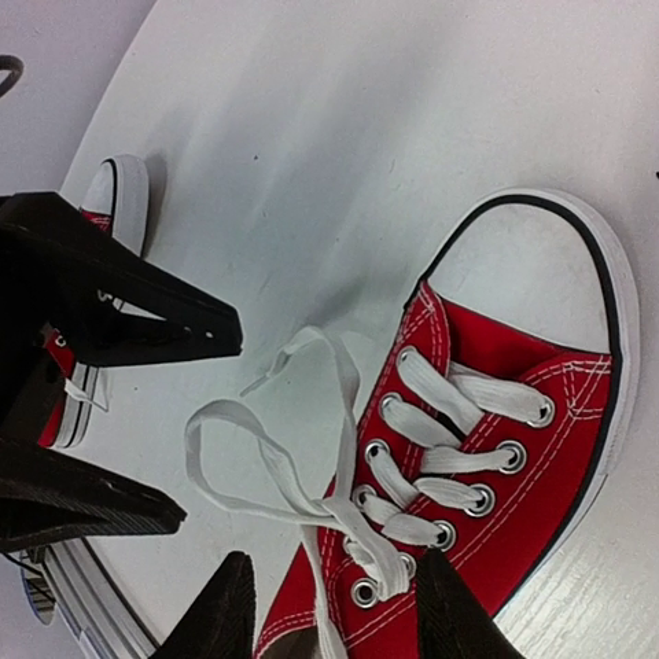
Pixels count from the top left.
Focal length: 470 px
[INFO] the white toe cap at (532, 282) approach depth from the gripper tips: 6.5 centimeters.
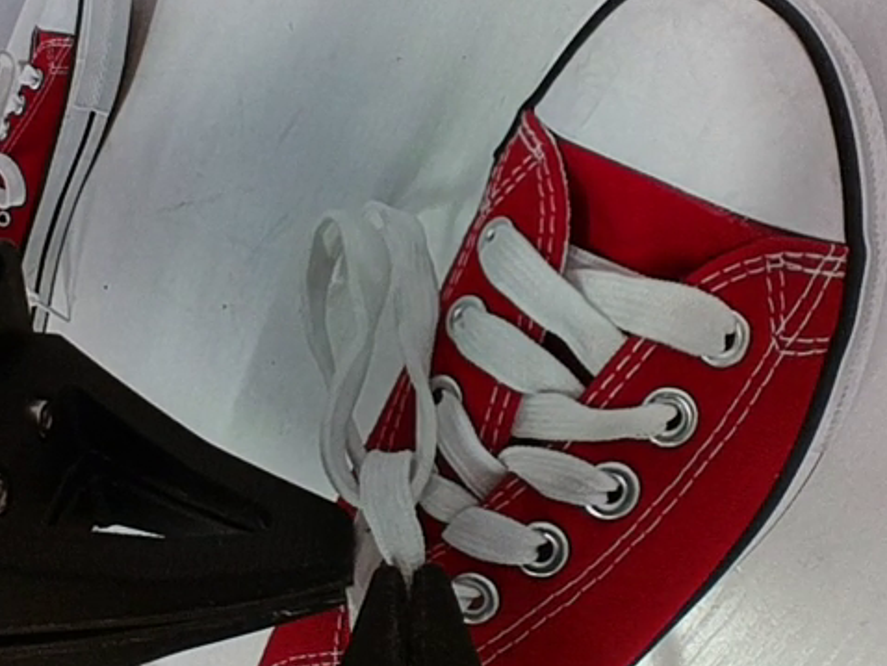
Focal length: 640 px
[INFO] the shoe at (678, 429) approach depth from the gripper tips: 1.5 centimeters.
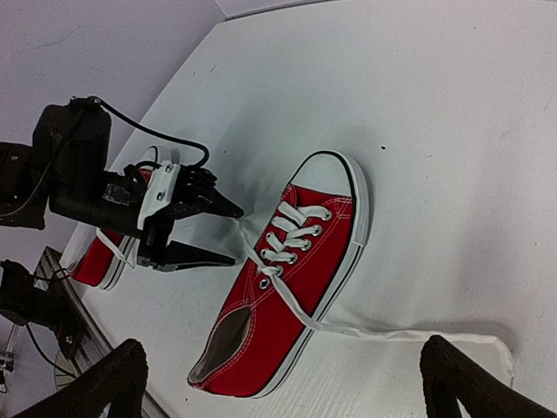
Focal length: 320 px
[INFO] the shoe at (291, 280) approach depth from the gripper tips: 13.2 centimeters.
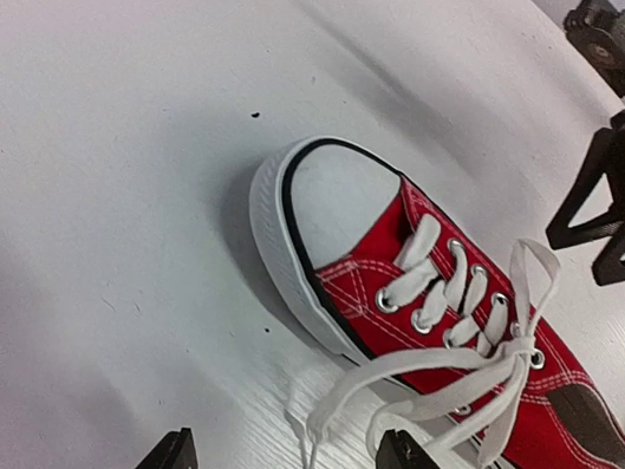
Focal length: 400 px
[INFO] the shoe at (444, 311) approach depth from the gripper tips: 6.5 centimeters.
